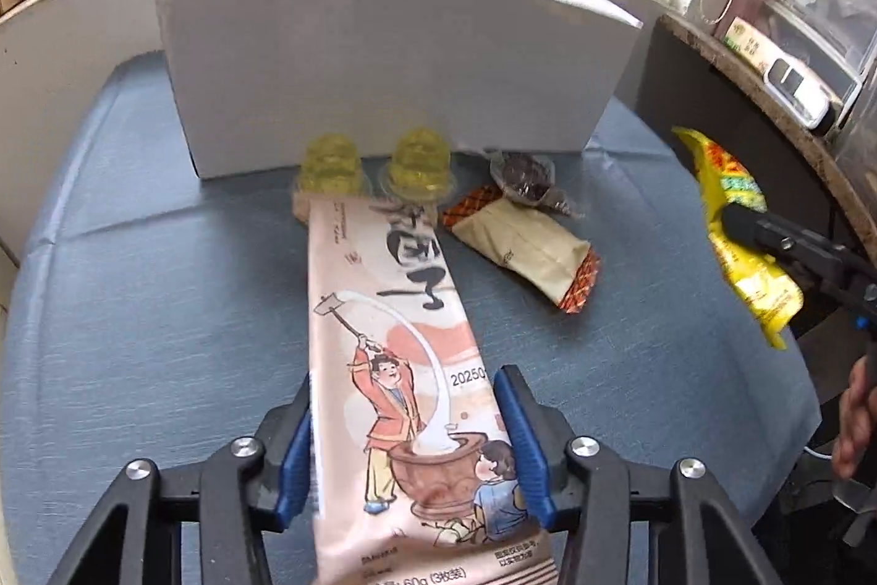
Imagine walking toward the camera from a point far beyond both objects along its line of sight. Which would you reach second, the beige packet at x=523, y=241 or the long pink snack packet at x=431, y=545?
the long pink snack packet

If the camera swivels sideways, in which direction, right or left, does the white box at x=293, y=34 get centred before it is lost?
left

